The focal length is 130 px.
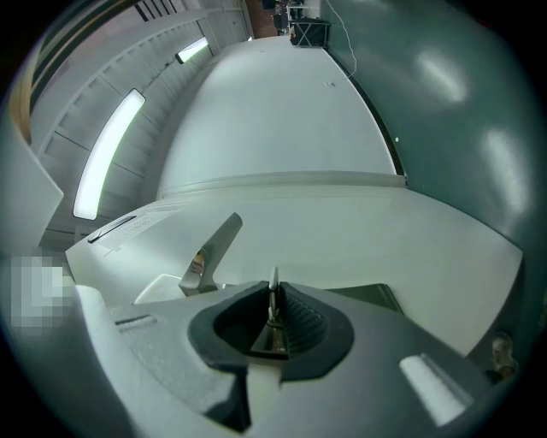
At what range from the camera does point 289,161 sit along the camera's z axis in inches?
35.77

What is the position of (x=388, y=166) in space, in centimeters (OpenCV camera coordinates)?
(96.5, -43.5, 82.6)

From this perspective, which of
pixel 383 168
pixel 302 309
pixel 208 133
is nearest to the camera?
pixel 302 309

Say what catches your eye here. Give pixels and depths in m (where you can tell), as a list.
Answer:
- lever [212, 251]
- thin metal key [274, 287]: 0.095 m

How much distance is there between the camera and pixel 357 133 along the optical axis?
88.8 cm

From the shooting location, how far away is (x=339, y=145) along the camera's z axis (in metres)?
0.887

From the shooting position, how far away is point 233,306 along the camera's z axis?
0.215 ft

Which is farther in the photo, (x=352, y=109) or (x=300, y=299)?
(x=352, y=109)

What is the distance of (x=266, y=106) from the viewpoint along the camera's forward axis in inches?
40.05

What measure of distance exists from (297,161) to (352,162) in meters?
0.440

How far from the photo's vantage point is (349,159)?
34.05 inches

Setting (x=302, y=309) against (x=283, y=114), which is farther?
(x=283, y=114)

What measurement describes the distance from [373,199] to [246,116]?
1.270 metres

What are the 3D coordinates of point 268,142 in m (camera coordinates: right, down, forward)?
(-0.041, -0.610, 0.949)

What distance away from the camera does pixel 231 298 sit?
2.82 inches

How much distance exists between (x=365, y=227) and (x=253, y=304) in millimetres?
694

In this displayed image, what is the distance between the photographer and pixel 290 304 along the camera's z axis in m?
0.082

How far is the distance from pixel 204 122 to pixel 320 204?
1.409m
